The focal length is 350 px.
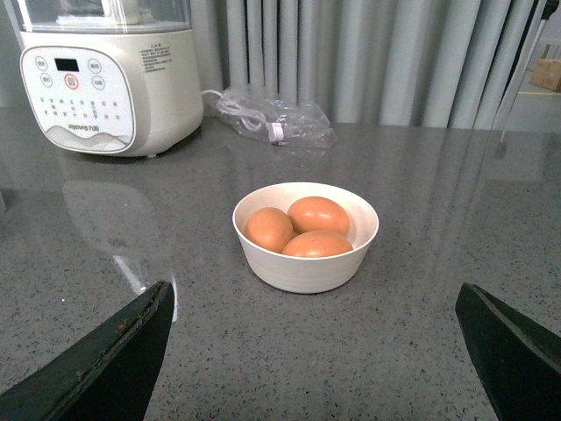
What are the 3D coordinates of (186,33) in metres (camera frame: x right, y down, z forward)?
(-0.135, -0.257, 0.492)

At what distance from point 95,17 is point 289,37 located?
31.1 centimetres

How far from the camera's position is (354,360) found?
0.220 m

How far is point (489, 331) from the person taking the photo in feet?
0.281

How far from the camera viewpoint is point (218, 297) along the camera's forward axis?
26.6cm

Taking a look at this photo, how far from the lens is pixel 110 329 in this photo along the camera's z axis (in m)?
0.077

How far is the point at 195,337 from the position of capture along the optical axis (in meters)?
0.234

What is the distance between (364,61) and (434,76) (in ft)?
0.436

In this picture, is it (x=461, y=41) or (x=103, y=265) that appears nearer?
(x=103, y=265)

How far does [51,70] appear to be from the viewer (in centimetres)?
41.8

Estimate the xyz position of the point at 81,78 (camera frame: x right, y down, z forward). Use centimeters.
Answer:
(-24.0, -16.4, 41.6)

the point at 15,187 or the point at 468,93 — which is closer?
the point at 15,187

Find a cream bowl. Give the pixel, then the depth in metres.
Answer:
(306, 267), 0.243 metres

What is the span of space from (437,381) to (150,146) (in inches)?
16.96

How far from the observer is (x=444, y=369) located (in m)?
0.215

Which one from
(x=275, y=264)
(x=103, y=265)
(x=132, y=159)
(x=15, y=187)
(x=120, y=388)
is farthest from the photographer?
(x=132, y=159)

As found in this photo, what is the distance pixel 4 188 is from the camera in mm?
421

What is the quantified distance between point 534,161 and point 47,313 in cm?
63.0
